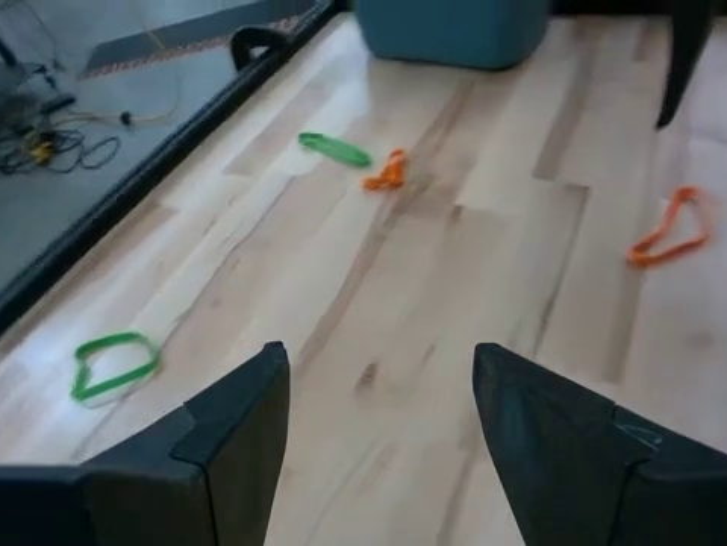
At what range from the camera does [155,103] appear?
8.030 feet

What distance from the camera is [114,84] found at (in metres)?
2.689

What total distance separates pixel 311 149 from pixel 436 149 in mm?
115

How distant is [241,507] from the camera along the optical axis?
0.232ft

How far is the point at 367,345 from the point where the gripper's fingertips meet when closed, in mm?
195

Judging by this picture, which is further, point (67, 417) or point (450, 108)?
point (450, 108)

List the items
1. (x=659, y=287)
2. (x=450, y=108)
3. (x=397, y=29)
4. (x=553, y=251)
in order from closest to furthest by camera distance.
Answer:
(x=659, y=287) → (x=553, y=251) → (x=450, y=108) → (x=397, y=29)

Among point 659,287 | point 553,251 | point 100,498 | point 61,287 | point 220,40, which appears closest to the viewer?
point 100,498

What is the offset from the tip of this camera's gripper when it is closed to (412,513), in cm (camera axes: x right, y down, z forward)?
(1.9, 9.6, 12.6)

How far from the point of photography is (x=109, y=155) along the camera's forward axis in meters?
2.173

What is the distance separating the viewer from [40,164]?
2225mm

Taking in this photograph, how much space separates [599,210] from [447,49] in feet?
0.788

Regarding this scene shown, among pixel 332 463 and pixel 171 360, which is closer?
pixel 332 463

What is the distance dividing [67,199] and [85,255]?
1.906 meters

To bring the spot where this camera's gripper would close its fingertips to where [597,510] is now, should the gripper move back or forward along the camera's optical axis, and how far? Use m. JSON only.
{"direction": "back", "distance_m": 0.045}

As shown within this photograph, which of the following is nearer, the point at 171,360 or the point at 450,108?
the point at 171,360

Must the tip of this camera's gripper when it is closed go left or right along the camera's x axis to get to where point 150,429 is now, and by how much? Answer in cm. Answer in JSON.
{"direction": "left", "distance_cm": 3.4}

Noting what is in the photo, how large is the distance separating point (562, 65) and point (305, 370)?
383 mm

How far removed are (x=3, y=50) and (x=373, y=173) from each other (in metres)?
3.373

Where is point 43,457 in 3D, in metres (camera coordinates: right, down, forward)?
(-0.194, 0.112, 0.284)

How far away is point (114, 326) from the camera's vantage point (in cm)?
34.4

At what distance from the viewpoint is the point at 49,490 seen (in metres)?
0.034

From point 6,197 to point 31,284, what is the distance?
2.185 metres

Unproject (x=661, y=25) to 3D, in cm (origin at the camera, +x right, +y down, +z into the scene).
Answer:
(29.1, -24.3, 49.4)

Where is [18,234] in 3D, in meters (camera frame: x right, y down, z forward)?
(-1.378, -0.155, 1.881)

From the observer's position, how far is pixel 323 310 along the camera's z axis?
326mm

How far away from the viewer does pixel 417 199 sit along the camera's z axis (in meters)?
0.384
